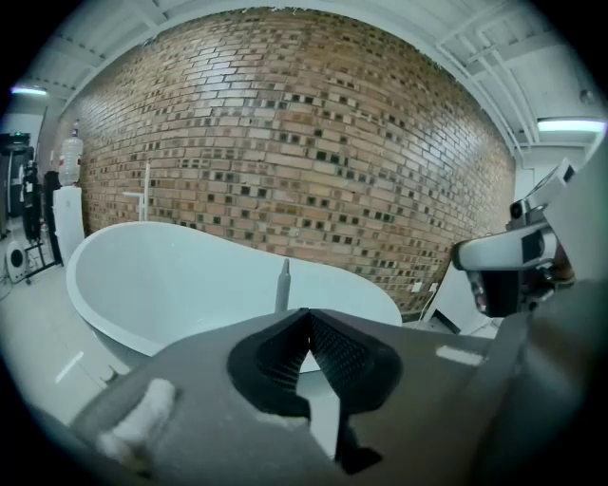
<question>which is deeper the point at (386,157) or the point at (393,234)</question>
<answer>The point at (393,234).</answer>
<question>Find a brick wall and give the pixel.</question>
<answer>(313,142)</answer>
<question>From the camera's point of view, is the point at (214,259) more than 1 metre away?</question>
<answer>No.</answer>
